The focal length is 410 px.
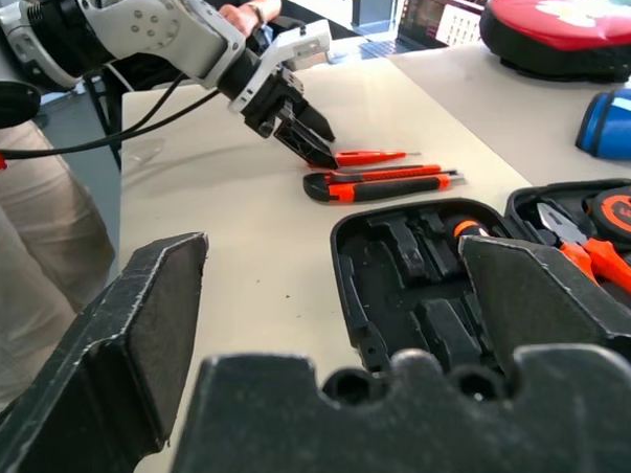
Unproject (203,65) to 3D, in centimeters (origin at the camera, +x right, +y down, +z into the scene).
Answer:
(-9.5, -14.6, 35.0)

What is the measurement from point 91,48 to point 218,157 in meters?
0.151

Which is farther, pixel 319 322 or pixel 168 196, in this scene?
pixel 168 196

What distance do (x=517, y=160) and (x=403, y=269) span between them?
0.207m

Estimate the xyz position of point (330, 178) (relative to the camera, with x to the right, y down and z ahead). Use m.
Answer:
(0.013, -0.052, 0.372)

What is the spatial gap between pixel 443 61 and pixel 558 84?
155 millimetres

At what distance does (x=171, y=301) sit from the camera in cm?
7.4

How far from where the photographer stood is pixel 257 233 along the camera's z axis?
34.7cm

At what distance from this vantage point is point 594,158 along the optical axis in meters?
0.411

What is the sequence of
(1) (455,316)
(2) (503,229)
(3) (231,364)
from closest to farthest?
(3) (231,364) < (1) (455,316) < (2) (503,229)

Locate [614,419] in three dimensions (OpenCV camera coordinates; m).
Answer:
(0.032, 0.020, 0.045)

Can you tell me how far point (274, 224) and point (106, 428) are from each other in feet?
0.982

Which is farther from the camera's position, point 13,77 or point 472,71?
point 472,71

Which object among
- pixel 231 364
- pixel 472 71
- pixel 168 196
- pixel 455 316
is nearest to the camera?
pixel 231 364

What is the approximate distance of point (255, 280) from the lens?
1.020ft

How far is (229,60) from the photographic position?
0.350 m

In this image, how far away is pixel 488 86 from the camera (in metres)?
0.538

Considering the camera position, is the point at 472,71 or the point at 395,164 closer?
the point at 395,164

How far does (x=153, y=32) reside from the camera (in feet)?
1.047

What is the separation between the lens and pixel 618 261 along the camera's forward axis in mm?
278

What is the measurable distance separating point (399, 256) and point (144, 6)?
0.263m

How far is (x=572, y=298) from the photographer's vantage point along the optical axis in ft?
0.210

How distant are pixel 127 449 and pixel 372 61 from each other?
24.82 inches
